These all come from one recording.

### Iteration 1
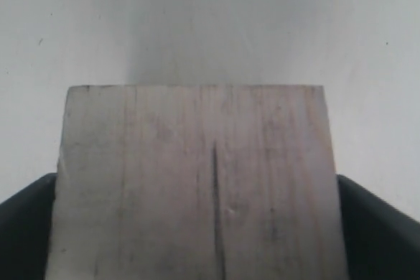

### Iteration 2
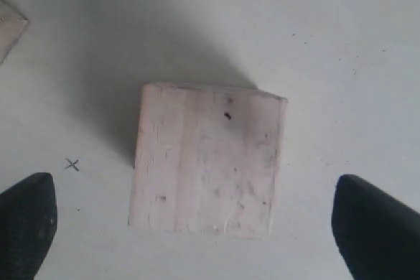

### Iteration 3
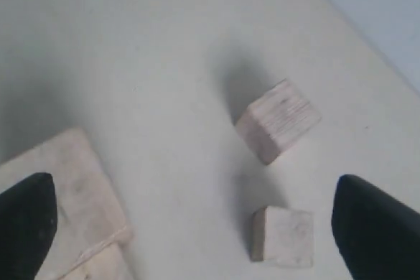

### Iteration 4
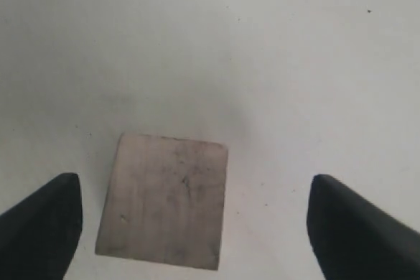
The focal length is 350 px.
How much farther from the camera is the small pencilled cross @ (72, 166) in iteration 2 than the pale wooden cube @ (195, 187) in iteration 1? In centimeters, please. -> 11.5 cm
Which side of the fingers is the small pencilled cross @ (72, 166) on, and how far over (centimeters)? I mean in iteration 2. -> 7.2 cm left
